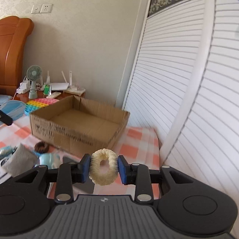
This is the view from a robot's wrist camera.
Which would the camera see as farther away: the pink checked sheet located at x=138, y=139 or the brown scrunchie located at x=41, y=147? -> The pink checked sheet sits farther back.
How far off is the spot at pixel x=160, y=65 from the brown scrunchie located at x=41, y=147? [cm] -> approx 62.4 centimetres
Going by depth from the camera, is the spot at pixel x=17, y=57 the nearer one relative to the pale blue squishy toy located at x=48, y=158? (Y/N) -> N.
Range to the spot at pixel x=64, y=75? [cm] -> That's 99.5 centimetres.
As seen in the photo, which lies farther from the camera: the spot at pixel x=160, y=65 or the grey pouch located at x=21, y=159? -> My answer is the spot at pixel x=160, y=65.
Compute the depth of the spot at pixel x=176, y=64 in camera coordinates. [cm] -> That's 49.3 centimetres.
